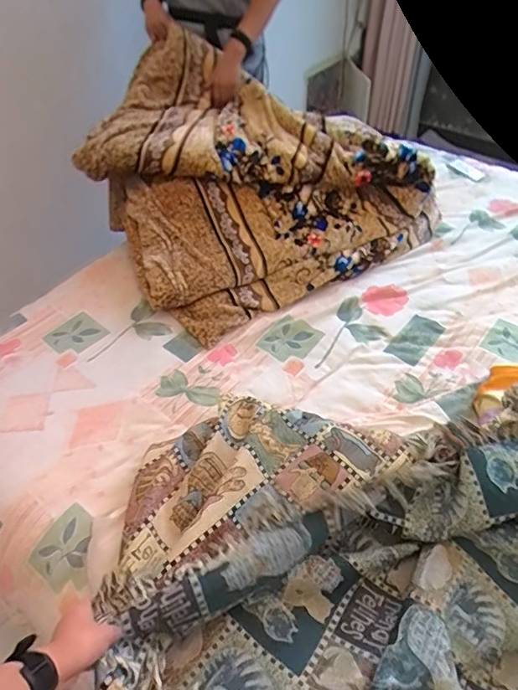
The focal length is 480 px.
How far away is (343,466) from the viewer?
0.763 meters

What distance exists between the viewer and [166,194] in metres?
1.256

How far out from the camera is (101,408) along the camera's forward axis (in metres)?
0.996

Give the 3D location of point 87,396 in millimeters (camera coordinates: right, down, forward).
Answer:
(-363, 109, 1008)

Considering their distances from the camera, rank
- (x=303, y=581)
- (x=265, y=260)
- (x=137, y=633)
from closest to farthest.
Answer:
(x=137, y=633) < (x=303, y=581) < (x=265, y=260)

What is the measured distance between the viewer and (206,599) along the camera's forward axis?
2.051 ft

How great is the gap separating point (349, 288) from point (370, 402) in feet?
1.028

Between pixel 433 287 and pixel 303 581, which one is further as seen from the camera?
pixel 433 287

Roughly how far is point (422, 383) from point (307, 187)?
0.618 metres

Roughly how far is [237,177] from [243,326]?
42.5 centimetres

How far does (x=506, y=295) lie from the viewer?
1177 mm

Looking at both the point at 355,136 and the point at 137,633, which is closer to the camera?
the point at 137,633

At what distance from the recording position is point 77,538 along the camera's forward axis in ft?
2.653

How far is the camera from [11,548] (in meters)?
0.832

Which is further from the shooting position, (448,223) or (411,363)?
(448,223)

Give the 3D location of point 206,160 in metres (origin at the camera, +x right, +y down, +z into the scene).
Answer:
(-0.136, -0.481, 1.239)

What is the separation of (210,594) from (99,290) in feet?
2.755

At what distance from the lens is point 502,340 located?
1077mm

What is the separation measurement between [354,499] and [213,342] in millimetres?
520

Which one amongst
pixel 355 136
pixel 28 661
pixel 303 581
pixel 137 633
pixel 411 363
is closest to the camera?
pixel 28 661

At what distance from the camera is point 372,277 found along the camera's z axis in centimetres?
120.7

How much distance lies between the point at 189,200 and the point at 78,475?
73.7 cm

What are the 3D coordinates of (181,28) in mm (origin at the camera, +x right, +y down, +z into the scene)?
(-212, -869, 1306)
